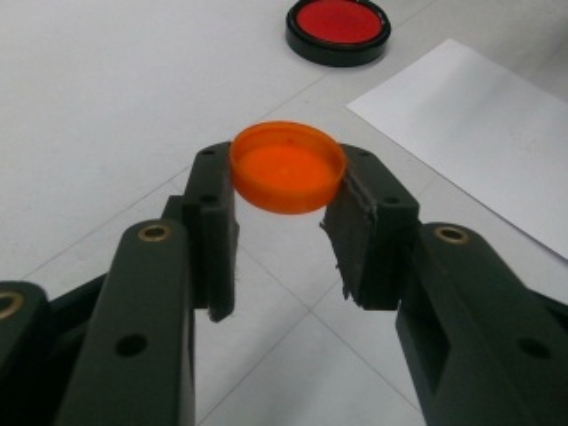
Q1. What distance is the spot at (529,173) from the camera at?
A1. 20.9 cm

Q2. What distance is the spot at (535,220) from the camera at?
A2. 19.1 cm

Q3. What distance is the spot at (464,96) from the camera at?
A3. 24.1 cm

